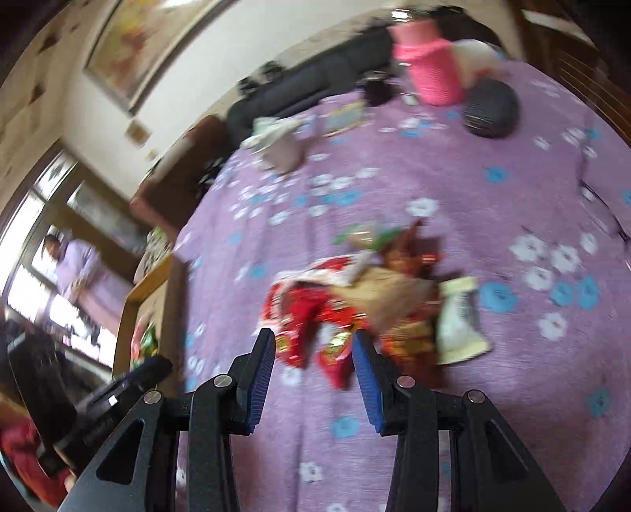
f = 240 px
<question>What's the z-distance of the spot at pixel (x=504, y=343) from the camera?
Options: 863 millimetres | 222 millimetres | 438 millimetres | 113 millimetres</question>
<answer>113 millimetres</answer>
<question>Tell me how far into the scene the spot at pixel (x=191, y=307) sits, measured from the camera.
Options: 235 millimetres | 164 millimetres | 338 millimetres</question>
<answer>338 millimetres</answer>
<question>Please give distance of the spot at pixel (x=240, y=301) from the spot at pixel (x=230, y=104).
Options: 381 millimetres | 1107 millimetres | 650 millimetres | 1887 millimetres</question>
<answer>1887 millimetres</answer>
